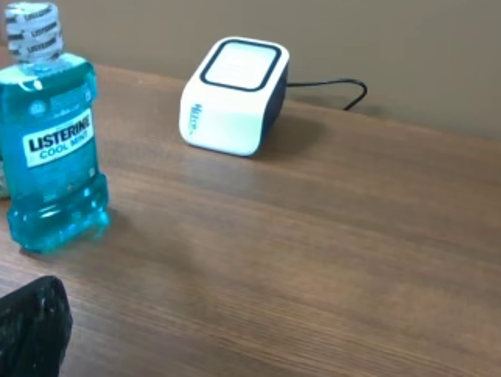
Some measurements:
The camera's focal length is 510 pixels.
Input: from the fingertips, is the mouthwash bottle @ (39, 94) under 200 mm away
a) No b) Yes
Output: a) No
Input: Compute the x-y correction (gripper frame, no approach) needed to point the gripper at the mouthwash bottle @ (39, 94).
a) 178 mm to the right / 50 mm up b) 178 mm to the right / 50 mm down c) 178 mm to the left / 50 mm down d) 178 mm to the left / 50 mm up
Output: c) 178 mm to the left / 50 mm down
